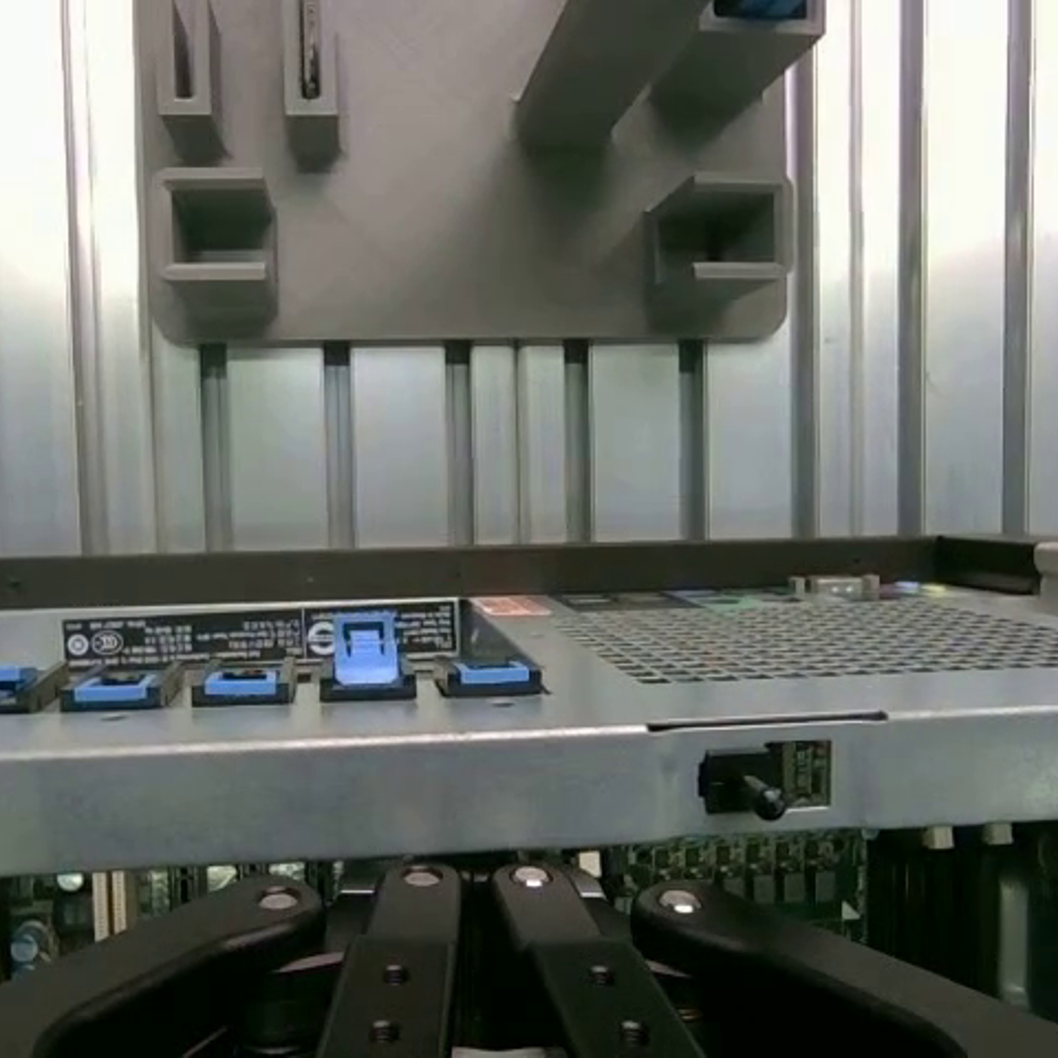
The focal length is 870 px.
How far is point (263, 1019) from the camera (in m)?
0.096
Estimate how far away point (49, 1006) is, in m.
0.079
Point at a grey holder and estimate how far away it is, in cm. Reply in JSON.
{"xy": [721, 230], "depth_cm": 27.3}
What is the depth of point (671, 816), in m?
0.123
